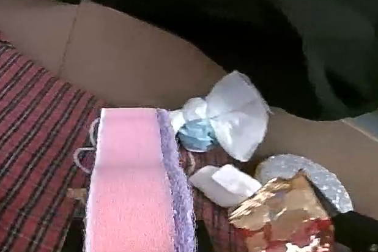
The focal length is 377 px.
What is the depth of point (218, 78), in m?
0.367
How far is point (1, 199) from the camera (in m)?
0.253
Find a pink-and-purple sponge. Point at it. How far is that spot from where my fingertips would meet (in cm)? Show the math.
Where the fingertips would meet: pixel (135, 228), depth ≈ 13.1 cm
Pink-and-purple sponge: pixel (133, 225), depth ≈ 9.6 cm
Forward = object depth − fingertip depth = 9.6 − 13.1 = -3.5 cm
Right of the fingertips ≈ -0.1 cm
Down from the fingertips ≈ -1.0 cm
Straight-line distance = √(forward² + right² + down²) = √((-3.5)² + (-0.1)² + (-1.0)²) = 3.6 cm
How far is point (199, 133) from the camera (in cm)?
35.9
